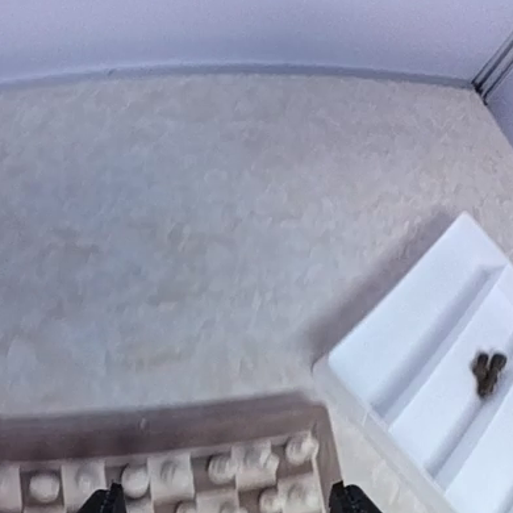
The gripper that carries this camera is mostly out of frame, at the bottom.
Question: Could you tell me how far to the left or right the white tray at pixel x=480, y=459 is from the fingers in centimeters? Positive means right.
Answer: +25.3

Question: How far forward is the white tray, measured from the fingertips along where the gripper points in centimeters?
Answer: 20.2

